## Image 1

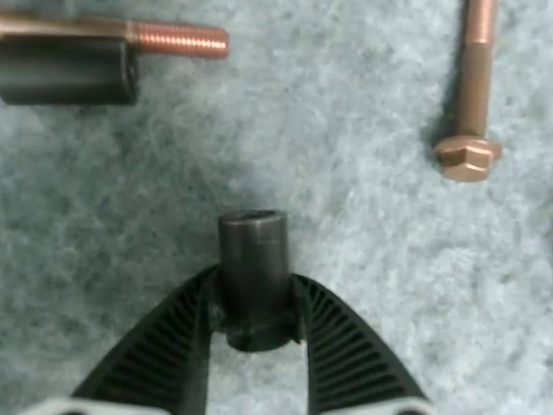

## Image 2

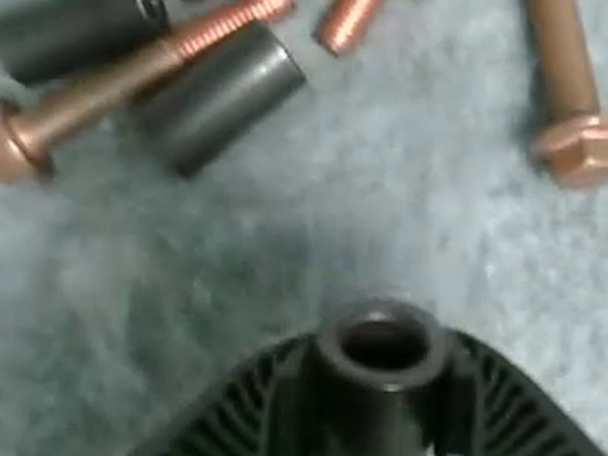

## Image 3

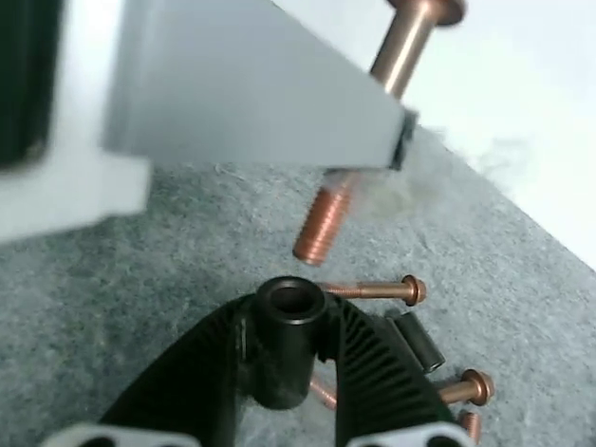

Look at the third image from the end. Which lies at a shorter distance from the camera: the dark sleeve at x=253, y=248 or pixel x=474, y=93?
The dark sleeve at x=253, y=248.
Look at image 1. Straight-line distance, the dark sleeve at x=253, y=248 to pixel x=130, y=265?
0.04 m.
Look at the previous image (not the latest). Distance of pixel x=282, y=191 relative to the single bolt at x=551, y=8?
0.07 m.
